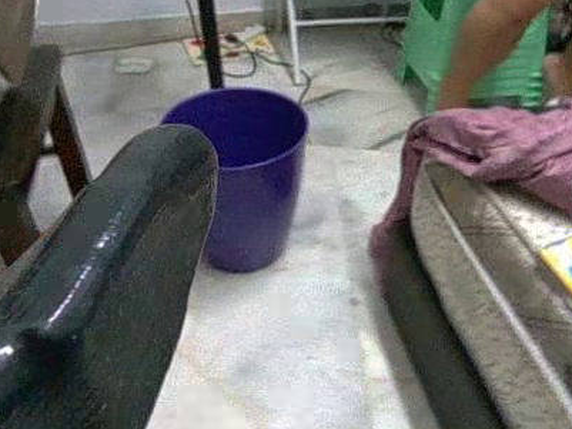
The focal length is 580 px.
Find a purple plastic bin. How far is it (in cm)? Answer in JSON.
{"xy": [256, 204], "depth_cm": 96.8}
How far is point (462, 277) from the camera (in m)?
0.743
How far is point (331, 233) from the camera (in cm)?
119.0
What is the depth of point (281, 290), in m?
1.065
